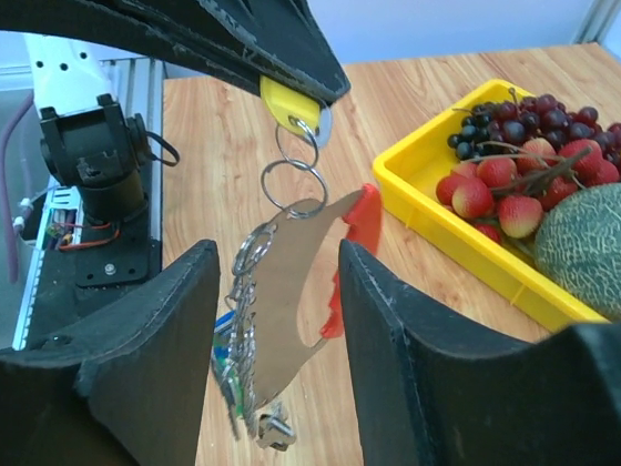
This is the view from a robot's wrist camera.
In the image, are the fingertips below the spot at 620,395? No.
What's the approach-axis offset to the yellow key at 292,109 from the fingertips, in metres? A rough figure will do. About 0.03 metres.
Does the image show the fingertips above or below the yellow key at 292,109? Below.
